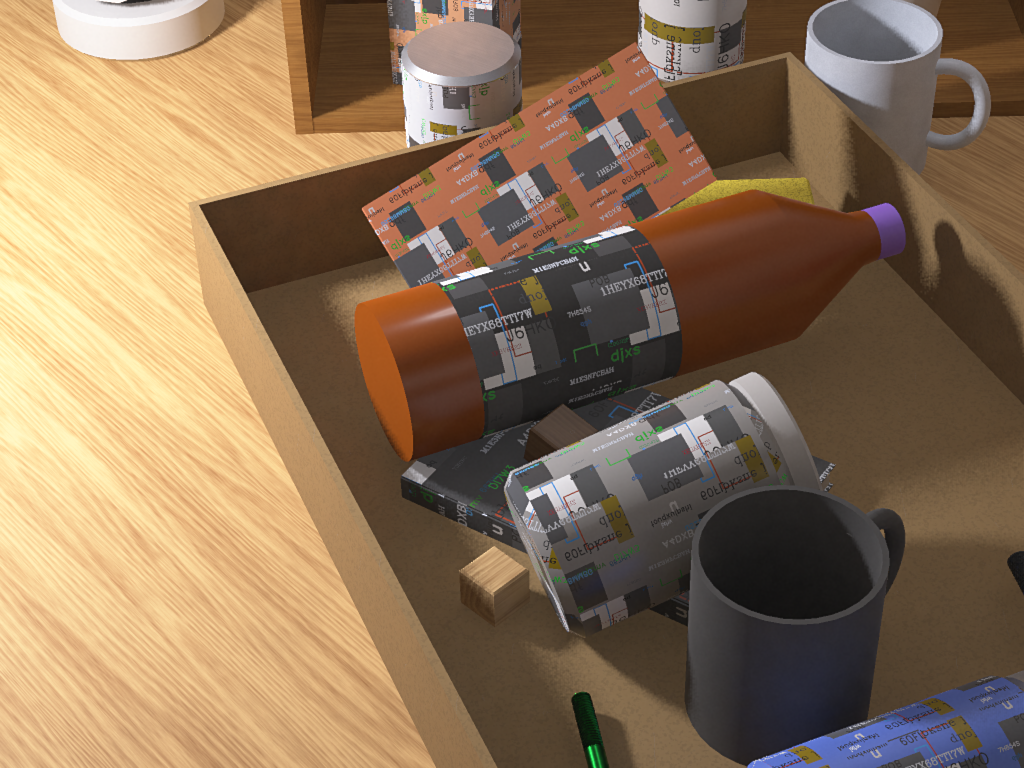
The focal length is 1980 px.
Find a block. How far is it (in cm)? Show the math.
Location: (494, 586)
Edges: (467, 606), (521, 566)
Size in the image = √((521 − 467)² + (606 − 566)²) = 67 px
Real size ≈ 3.5 cm
Distance = focal length × real size ÷ size in the image = 1980 × 3.5 ÷ 67 = 103.4 cm
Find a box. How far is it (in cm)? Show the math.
Location: (546, 176)
Edges: (403, 276), (676, 111)
Size in the image = √((676 − 403)² + (276 − 111)²) = 319 px
Real size ≈ 18.2 cm
Distance = focal length × real size ÷ size in the image = 1980 × 18.2 ÷ 319 = 113.0 cm
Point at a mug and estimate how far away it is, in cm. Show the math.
Location: (785, 574)
Edges: (689, 607), (877, 648)
Size in the image = √((877 − 689)² + (648 − 607)²) = 192 px
Real size ≈ 8.7 cm
Distance = focal length × real size ÷ size in the image = 1980 × 8.7 ÷ 192 = 89.7 cm
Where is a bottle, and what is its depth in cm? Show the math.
Location: (607, 314)
Edges: (367, 387), (901, 220)
Size in the image = √((901 − 367)² + (387 − 220)²) = 560 px
Real size ≈ 31.7 cm
Distance = focal length × real size ÷ size in the image = 1980 × 31.7 ÷ 560 = 112.1 cm
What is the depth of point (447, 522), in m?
1.054
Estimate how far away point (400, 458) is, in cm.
109.3
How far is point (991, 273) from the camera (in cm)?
110.9
